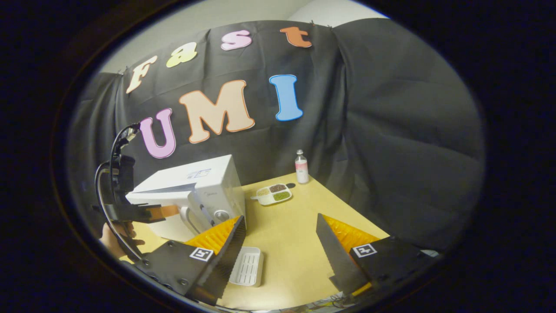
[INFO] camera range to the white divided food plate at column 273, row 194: 63.4 centimeters
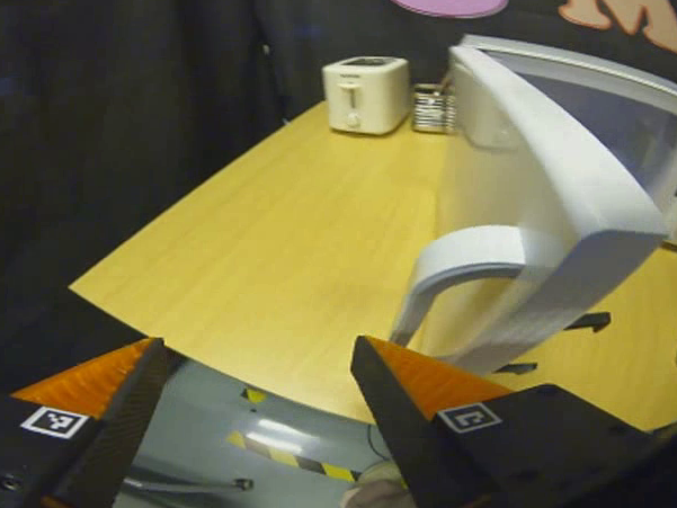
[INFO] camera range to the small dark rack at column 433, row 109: 60.8 centimeters
